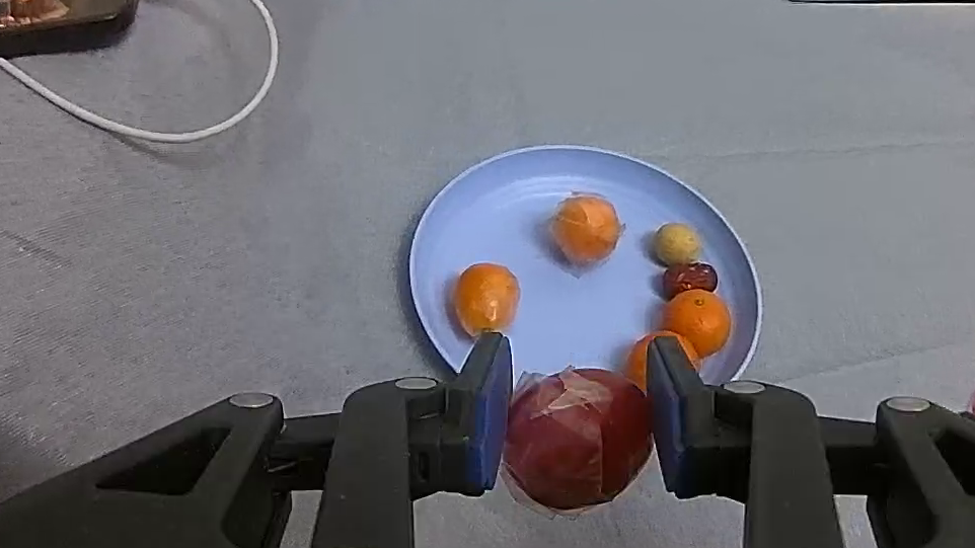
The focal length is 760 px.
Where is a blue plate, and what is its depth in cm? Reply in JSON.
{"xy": [574, 318], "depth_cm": 40.6}
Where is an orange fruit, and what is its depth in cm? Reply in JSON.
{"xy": [490, 291], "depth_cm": 37.8}
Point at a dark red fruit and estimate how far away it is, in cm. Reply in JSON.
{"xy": [681, 278], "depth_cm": 42.2}
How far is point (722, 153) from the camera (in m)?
0.529
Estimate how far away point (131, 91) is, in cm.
28.3
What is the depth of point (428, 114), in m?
0.501
